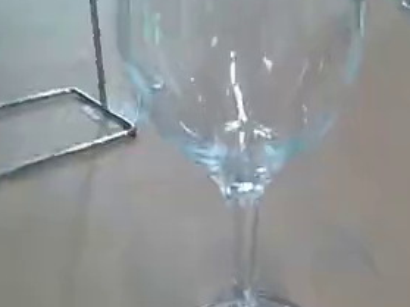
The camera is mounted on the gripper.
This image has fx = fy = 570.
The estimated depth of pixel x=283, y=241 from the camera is thirty-two centimetres.
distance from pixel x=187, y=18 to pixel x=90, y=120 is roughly thirty-three centimetres
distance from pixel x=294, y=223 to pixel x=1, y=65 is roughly forty centimetres
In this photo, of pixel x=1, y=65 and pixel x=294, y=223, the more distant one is pixel x=1, y=65.
